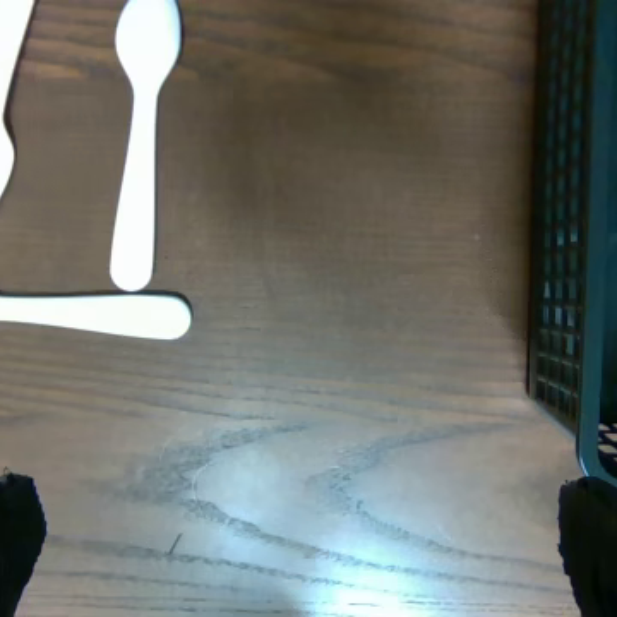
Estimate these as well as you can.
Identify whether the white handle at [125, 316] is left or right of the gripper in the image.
Left.
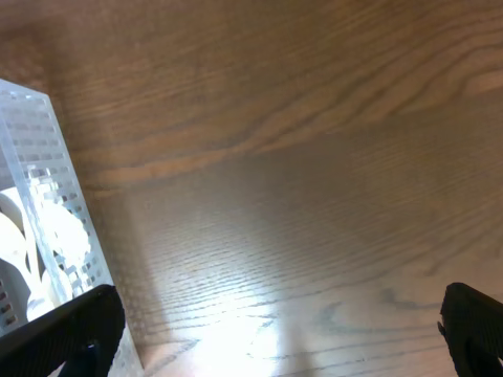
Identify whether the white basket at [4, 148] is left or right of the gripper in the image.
Left.
